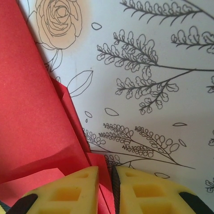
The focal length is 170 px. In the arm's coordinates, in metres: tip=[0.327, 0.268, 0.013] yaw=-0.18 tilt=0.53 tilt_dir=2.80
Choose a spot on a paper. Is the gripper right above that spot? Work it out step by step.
Paper: pixel (6, 102)
Where the gripper would land: (107, 173)
Error right in the image ≈ -0.061 m
Error up in the image ≈ 0.034 m
Image right, in the arm's axes = (cos(yaw), sin(yaw)) = (cos(-0.18), sin(-0.18)) = (0.984, -0.179)
Image up, in the arm's axes = (-sin(yaw), cos(yaw)) = (0.179, 0.984)
Move = error right × image right + error up × image up = -0.061 × (0.984, -0.179) + 0.034 × (0.179, 0.984) = (-0.054, 0.044) m
Goal = tip + move = (0.327, 0.268) + (-0.054, 0.044) = (0.273, 0.312) m
Length of the move = √((-0.054)² + 0.044²) = 0.070 m
Lined up (within 0.02 m)? 0.070 ≥ 0.02, so no
